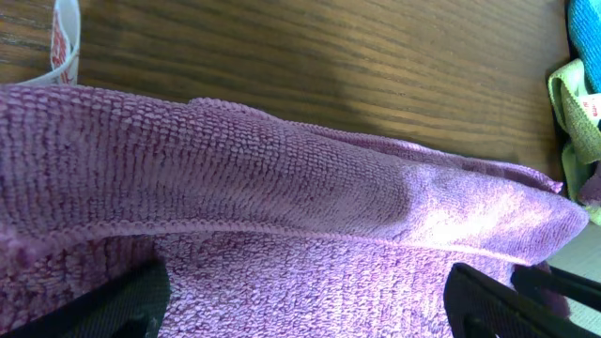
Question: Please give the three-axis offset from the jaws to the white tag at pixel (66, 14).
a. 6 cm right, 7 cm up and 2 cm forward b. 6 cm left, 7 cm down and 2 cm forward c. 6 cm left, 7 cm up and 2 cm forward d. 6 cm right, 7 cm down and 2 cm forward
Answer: c

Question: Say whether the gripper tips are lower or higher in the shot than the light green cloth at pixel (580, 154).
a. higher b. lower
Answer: b

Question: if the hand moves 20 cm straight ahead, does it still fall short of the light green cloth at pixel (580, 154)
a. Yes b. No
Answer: b

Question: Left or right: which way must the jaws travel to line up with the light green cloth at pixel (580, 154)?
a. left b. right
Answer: b

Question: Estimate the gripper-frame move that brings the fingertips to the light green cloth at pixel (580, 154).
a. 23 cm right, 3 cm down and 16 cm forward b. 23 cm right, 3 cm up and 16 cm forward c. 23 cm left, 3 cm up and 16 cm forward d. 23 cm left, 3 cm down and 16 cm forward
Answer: a

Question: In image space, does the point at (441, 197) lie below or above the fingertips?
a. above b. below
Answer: a

